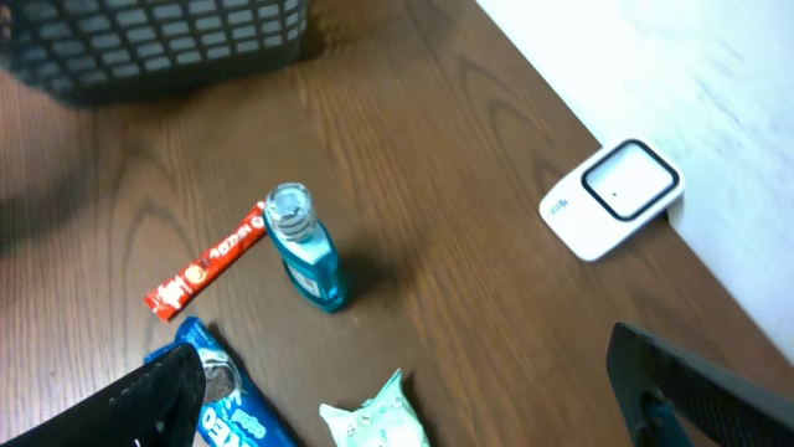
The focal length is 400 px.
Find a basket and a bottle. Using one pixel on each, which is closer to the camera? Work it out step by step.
Basket: at (101, 51), depth ≈ 44.0 cm
Bottle: at (295, 230), depth ≈ 27.9 cm
Compare the depths: 27.9 < 44.0
Closer: bottle
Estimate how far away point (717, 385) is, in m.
0.066
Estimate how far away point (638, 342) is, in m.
0.084
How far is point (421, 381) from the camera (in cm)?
38.9
